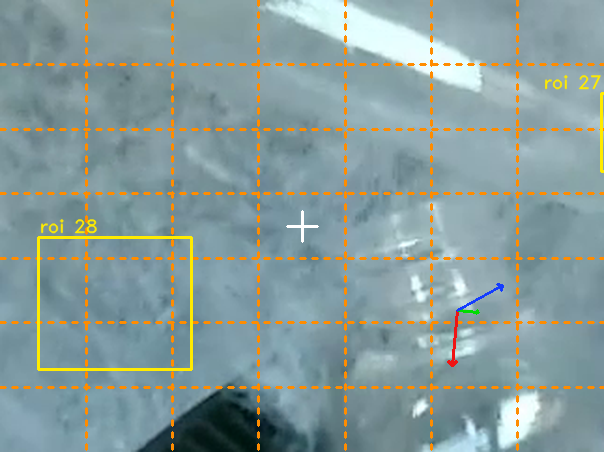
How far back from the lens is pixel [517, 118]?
12.4 centimeters
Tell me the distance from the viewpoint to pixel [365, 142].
12.5 centimeters
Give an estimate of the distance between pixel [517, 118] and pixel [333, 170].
2.8 centimeters
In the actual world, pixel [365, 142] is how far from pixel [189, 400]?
4.7 centimeters
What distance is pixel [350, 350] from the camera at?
12.3 centimeters
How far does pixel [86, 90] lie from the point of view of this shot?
12.8 centimeters
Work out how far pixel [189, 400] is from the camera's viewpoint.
12.7 centimeters
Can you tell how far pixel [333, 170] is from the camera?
12.6 centimeters
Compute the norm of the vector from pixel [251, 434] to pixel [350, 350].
2.1 centimeters
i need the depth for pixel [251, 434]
11.0 centimeters
